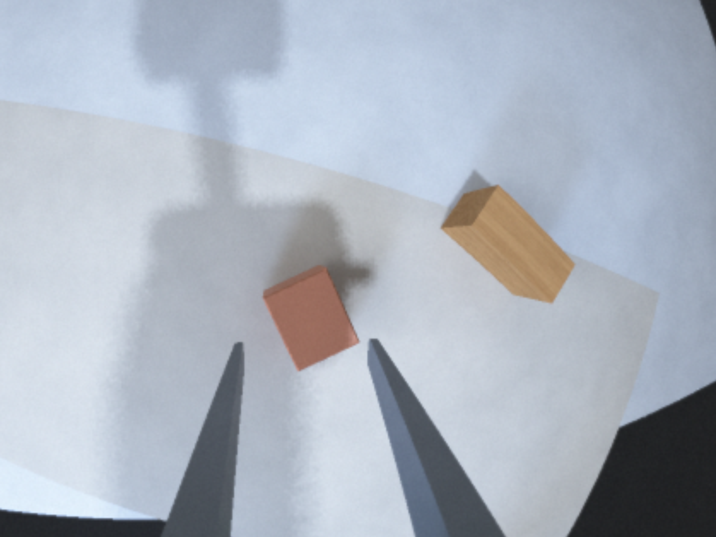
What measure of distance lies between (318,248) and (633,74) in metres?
0.38

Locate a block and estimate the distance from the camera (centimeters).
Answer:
(310,317), 25.8 centimeters

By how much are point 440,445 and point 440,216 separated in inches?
9.11

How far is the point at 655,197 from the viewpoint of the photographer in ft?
1.20

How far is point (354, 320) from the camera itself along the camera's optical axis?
309 millimetres

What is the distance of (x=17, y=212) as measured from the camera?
252 millimetres

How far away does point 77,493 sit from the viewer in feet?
0.89

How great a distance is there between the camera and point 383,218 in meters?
0.31

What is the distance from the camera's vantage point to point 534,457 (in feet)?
1.15

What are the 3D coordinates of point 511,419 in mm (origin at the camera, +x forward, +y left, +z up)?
(342, -138, -129)

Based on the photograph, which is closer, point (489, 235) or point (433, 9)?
point (489, 235)

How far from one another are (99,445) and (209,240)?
19.1 centimetres

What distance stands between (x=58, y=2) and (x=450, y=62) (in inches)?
13.11

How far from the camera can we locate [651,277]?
1.209 feet

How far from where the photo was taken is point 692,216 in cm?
38.1

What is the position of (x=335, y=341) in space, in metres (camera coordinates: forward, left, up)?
(0.262, 0.013, -0.045)
